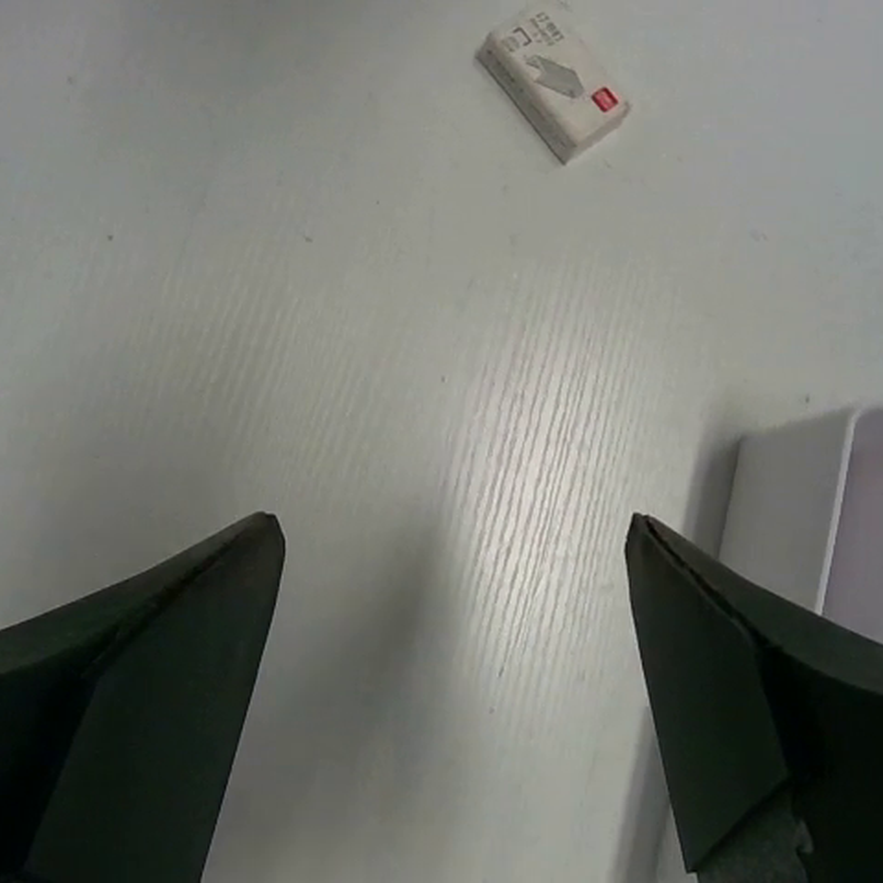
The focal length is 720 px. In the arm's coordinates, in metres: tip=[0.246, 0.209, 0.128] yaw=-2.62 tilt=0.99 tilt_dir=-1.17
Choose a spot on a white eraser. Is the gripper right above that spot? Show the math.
White eraser: at (538, 56)
Spot straight below the gripper: (407, 526)
Error right in the image ≈ 0.044 m
Error up in the image ≈ 0.178 m
Image right, in the arm's axes = (cos(yaw), sin(yaw)) = (cos(-2.62), sin(-2.62)) = (-0.867, -0.498)
Image up, in the arm's axes = (-sin(yaw), cos(yaw)) = (0.498, -0.867)
Move = error right * image right + error up * image up = 0.044 * (-0.867, -0.498) + 0.178 * (0.498, -0.867) = (0.050, -0.176) m
Target = tip + move = (0.246, 0.209) + (0.050, -0.176) = (0.296, 0.033) m
Length of the move = sqrt(0.050^2 + (-0.176)^2) = 0.183 m
Lined up (within 0.02 m)? 0.183 >= 0.02, so no
